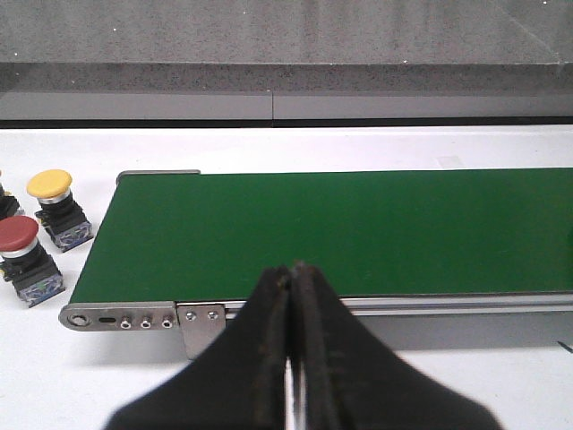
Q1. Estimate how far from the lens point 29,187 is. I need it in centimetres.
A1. I'd estimate 39.9 cm.

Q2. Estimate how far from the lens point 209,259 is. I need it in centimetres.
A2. I'd estimate 34.4 cm.

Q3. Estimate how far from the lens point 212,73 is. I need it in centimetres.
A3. I'd estimate 56.6 cm.

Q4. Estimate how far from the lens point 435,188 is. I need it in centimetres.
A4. I'd estimate 41.4 cm.

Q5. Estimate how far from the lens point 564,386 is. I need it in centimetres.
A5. I'd estimate 34.1 cm.

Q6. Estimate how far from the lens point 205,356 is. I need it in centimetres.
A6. I'd estimate 7.4 cm.

